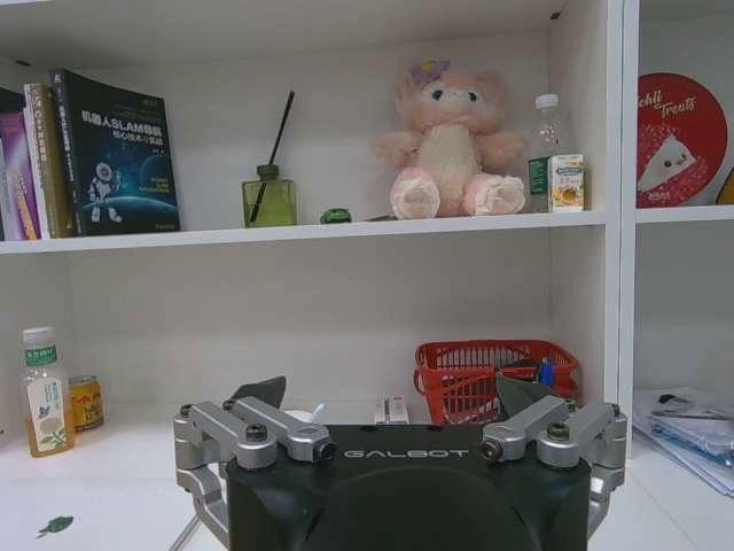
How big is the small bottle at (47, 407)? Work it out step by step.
Real size ≈ 21.1 cm
Edges: (36, 327), (54, 453)
Apparent size = √((54 - 36)² + (453 - 327)²) = 127 px
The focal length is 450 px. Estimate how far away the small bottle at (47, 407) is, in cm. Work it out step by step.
Depth = focal length · real size / apparent size = 450 · 21.1 / 127 = 74.8 cm
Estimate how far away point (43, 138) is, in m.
0.685
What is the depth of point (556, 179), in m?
0.633
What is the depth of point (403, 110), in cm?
76.3
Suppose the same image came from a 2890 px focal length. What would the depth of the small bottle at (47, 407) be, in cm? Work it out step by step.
Depth = focal length · real size / apparent size = 2890 · 21.1 / 127 = 480.1 cm
